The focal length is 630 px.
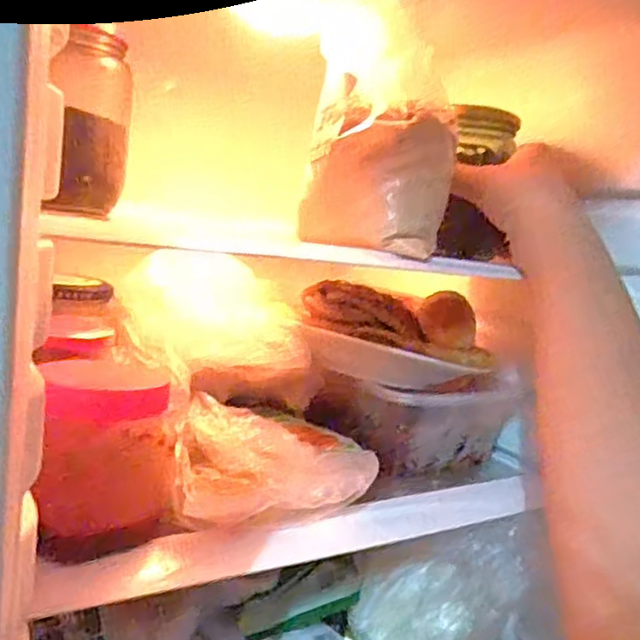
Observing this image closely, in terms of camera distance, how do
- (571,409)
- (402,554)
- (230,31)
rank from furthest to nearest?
(230,31), (402,554), (571,409)

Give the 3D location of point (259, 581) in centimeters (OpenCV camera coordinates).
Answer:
(-4.1, 17.7, 43.0)

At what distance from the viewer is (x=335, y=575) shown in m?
0.46

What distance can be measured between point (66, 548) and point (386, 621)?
0.833ft

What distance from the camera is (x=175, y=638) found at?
39.4 centimetres

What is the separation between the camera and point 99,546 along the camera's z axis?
314 mm

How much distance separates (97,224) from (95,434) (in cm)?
22.4

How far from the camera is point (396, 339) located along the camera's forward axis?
0.44 metres

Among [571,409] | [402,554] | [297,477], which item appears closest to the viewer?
[571,409]

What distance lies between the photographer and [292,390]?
458 millimetres

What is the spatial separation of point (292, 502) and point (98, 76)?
12.99 inches

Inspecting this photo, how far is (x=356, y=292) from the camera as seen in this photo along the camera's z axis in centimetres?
44.9

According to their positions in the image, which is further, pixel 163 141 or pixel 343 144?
pixel 163 141

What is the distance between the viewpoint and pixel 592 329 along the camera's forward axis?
341 mm

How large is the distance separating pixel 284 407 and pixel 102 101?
0.860 ft

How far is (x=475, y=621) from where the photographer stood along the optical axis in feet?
1.46

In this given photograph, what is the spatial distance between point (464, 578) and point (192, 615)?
0.19m

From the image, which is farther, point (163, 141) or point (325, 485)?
point (163, 141)

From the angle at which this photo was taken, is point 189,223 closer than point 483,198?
No

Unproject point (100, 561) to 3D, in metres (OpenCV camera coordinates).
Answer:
(-0.108, 0.118, 0.311)

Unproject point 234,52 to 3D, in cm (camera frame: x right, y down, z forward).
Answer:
(-8.8, -27.5, 65.2)

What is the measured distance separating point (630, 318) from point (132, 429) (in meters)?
0.27

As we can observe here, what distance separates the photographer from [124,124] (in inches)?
19.18
